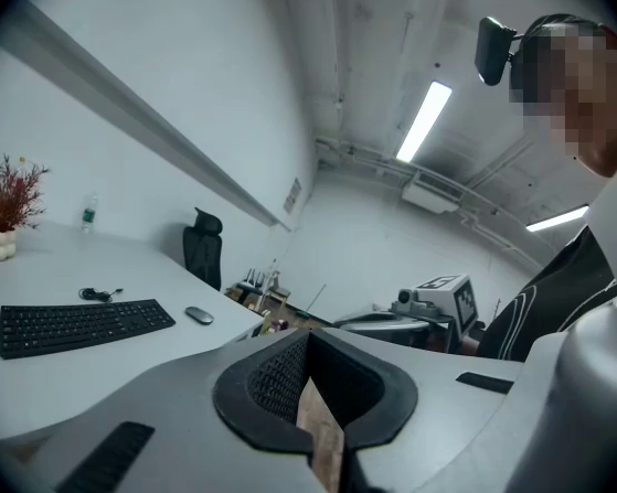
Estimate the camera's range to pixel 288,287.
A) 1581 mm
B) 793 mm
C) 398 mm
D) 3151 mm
D)
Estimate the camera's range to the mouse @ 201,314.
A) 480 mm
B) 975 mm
A)
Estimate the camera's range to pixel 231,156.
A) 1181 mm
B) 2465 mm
A)
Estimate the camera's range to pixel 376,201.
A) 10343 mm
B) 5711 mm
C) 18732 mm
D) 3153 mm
D)
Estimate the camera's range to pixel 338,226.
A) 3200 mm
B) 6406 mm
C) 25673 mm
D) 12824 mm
A)
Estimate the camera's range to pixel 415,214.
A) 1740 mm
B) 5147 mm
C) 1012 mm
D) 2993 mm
D)
